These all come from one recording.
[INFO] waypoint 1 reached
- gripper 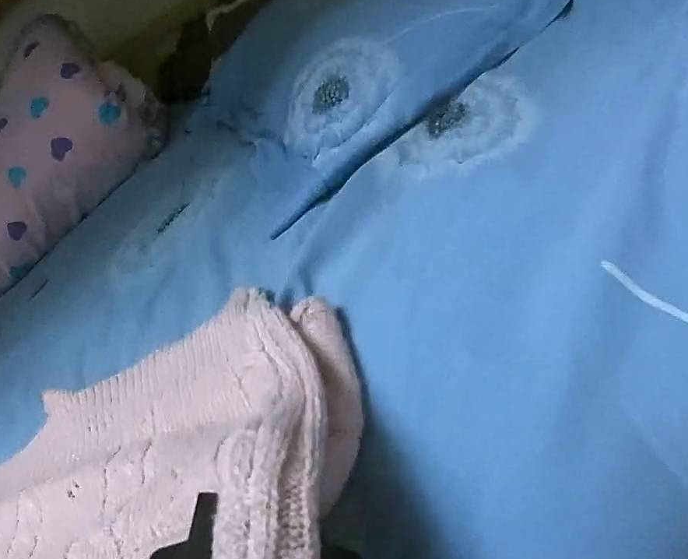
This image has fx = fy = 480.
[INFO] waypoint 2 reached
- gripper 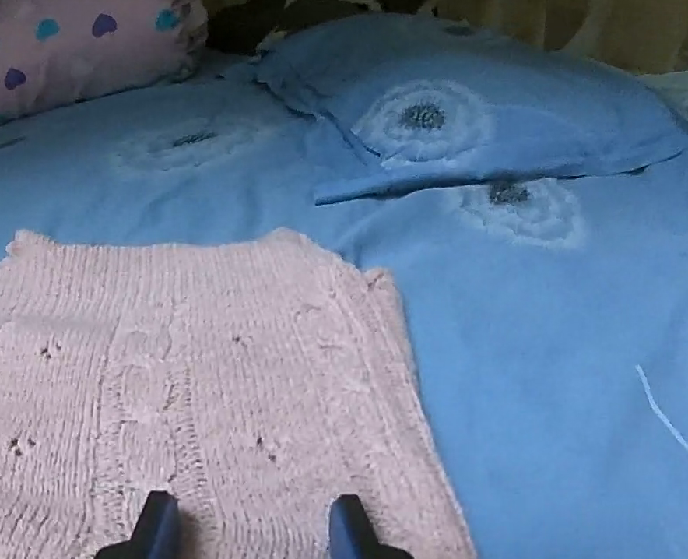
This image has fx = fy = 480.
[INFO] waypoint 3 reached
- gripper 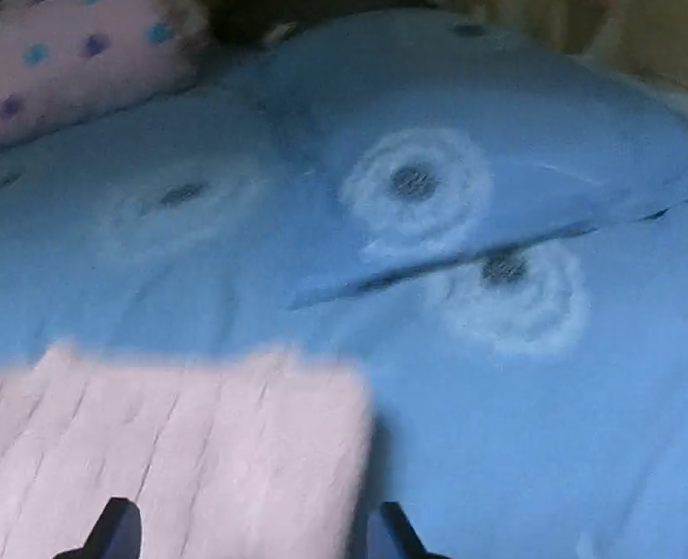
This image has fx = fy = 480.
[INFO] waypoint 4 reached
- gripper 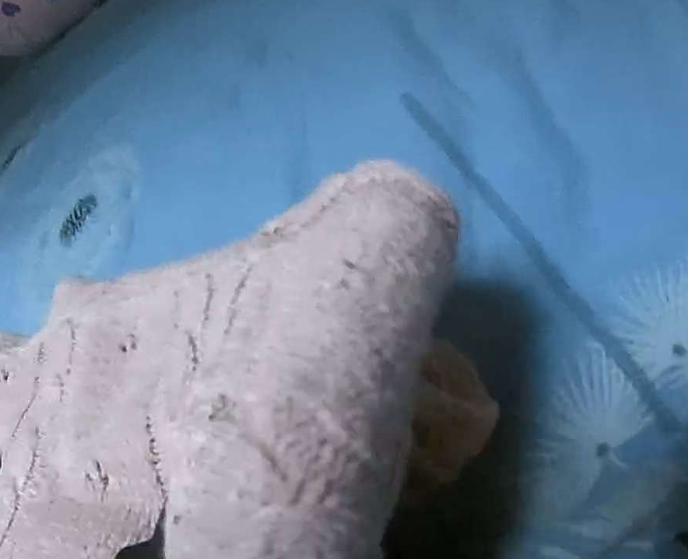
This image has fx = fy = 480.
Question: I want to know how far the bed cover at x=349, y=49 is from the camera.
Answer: About 0.227 metres.

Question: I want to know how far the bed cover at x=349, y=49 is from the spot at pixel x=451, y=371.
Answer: About 0.187 metres.

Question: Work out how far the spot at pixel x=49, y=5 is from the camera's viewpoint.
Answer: About 0.637 metres.

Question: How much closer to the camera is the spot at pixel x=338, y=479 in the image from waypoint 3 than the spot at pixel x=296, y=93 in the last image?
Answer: 0.062 metres.

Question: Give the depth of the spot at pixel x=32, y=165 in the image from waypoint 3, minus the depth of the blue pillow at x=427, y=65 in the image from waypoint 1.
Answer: 0.277 metres.

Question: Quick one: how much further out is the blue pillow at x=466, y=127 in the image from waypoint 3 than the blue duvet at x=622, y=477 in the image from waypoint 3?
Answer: About 0.163 metres.

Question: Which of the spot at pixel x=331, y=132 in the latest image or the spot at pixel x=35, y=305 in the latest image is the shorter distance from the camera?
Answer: The spot at pixel x=331, y=132 in the latest image.

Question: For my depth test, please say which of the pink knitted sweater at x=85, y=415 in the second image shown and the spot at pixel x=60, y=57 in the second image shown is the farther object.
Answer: The spot at pixel x=60, y=57 in the second image shown.

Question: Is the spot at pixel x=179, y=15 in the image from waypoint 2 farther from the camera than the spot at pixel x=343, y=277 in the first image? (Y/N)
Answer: Y.

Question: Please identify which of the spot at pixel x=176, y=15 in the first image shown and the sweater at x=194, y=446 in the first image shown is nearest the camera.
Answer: The sweater at x=194, y=446 in the first image shown.

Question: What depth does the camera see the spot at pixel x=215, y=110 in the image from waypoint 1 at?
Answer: About 0.701 metres.

